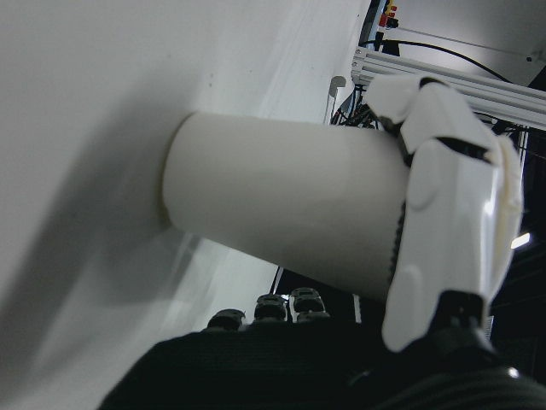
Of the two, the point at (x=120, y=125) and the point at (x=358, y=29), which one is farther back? point at (x=358, y=29)
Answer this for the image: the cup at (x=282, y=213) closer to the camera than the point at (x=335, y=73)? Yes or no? Yes.
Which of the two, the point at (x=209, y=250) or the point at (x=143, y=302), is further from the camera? point at (x=209, y=250)
